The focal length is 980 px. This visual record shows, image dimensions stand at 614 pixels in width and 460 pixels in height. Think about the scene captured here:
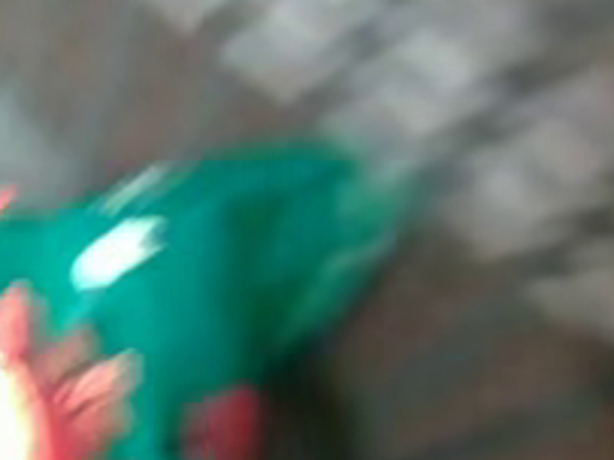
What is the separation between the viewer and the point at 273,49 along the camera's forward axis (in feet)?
0.870

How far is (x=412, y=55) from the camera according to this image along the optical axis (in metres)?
0.240

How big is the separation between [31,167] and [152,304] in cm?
13.5

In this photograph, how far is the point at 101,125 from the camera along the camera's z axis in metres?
0.316

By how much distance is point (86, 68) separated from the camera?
0.309 m

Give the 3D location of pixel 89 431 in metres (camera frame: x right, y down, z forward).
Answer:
(-0.050, 0.046, 0.226)

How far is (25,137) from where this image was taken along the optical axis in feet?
1.093

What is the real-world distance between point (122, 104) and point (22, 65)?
48 millimetres

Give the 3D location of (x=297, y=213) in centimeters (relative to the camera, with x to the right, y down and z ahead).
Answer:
(-0.3, -0.5, 25.2)

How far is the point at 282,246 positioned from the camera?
9.85 inches

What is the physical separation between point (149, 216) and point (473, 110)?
82 mm

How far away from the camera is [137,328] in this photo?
0.739ft

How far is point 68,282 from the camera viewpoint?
0.771 feet

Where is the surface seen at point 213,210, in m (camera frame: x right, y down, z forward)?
(-0.023, -0.005, 0.236)

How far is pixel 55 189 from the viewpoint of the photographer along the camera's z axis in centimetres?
33.9
